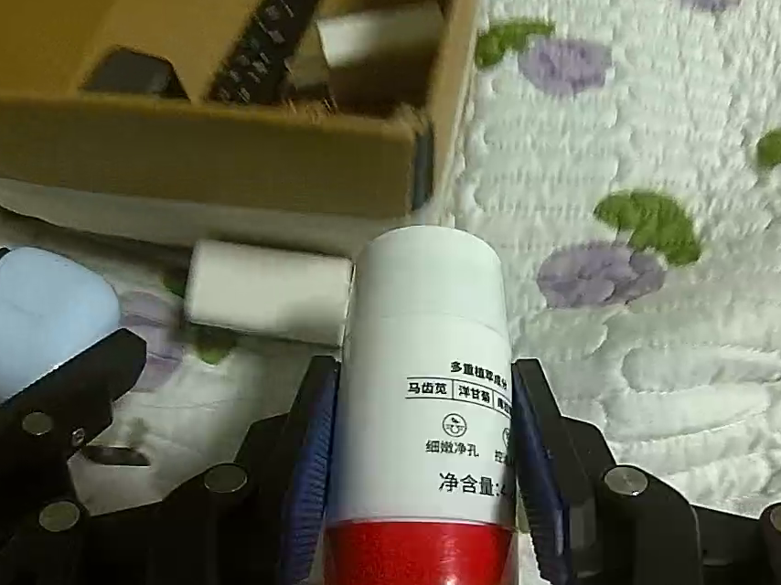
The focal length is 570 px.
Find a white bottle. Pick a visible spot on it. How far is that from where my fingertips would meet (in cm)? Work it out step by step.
Where the fingertips would meet: at (427, 380), depth: about 12.9 cm
White bottle: at (426, 409), depth: about 9.2 cm
Forward = object depth - fingertip depth = 9.2 - 12.9 = -3.7 cm
Right of the fingertips: about 0.0 cm
Down from the fingertips: about -0.6 cm
Straight-line distance = sqrt(forward^2 + right^2 + down^2) = sqrt((-3.7)^2 + 0.0^2 + (-0.6)^2) = 3.7 cm
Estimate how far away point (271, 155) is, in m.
0.13
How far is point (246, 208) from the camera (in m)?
0.15
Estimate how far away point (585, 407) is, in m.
0.15
